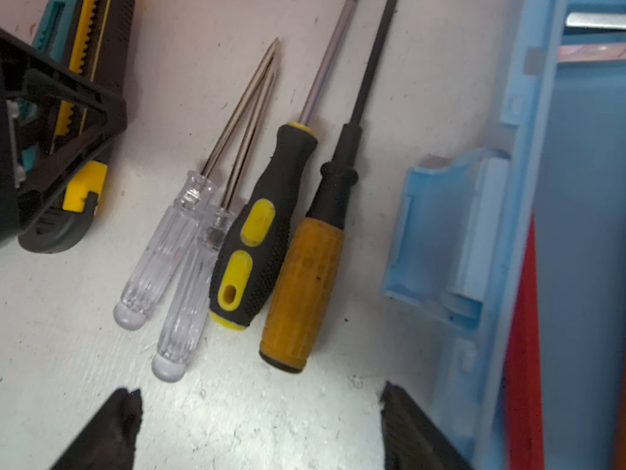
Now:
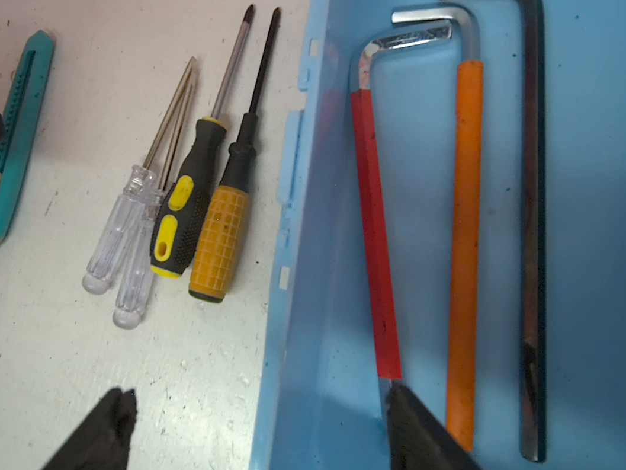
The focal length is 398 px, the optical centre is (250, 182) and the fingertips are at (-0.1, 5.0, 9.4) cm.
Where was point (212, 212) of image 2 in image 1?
[300, 255]
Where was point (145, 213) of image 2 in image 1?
[202, 236]
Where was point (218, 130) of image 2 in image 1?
[309, 142]
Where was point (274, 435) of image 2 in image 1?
out of view
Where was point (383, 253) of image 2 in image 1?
[532, 343]
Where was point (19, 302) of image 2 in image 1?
[28, 317]
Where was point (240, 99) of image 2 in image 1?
[336, 102]
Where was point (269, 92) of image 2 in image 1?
[375, 98]
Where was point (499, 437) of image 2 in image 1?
out of view
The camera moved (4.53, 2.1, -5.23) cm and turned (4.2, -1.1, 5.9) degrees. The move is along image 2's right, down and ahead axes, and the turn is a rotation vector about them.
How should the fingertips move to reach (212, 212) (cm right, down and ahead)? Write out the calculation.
In image 1: (300, 255)
Lens distortion: small
Without the rotation = (300, 255) rotated by (-4.2, 1.1, -5.9) degrees = (318, 280)
Shift in x = 318 − 212 = 106 px
Pixels from centre = 318 − 250 = 68 px
Depth = (focal length × move right − pixels from centre × move ahead) / shift = (398 × 4.53 − 68 × (-5.23)) / 106 = (1802.94 − (-355.64)) / 106 = 2158.58 / 106 = 20.4 cm
Right of the camera = (x − centre x) × depth / focal length = (212 − 250) × 20.4 / 398 = -1.9 cm
Down from the camera = (y − centre y) × depth / focal length = (212 − 182) × 20.4 / 398 = 1.5 cm
Offset = (right, down, depth) − fingertips = (-1.9, 1.5, 20.4) − (-0.1, 5.0, 9.4) = (-1.8, -3.5, 11.0) cm
If I closed now, would that point be between the fingertips? no
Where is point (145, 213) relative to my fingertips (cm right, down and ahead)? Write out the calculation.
In image 1: (202, 236)
Lens distortion: small
Without the rotation = (202, 236) rotated by (-4.2, 1.1, -5.9) degrees = (217, 270)
Shift in x = 217 − 145 = 72 px
Pixels from centre = 217 − 250 = -33 px
Depth = (focal length × move right − pixels from centre × move ahead) / shift = (398 × 4.53 − (-33) × (-5.23)) / 72 = (1802.94 − 172.59) / 72 = 1630.35 / 72 = 22.6 cm
Right of the camera = (x − centre x) × depth / focal length = (145 − 250) × 22.6 / 398 = -6.0 cm
Down from the camera = (y − centre y) × depth / focal length = (213 − 182) × 22.6 / 398 = 1.8 cm
Offset = (right, down, depth) − fingertips = (-6.0, 1.8, 22.6) − (-0.1, 5.0, 9.4) = (-5.9, -3.2, 13.2) cm
If I closed now, would that point be between the fingertips? no
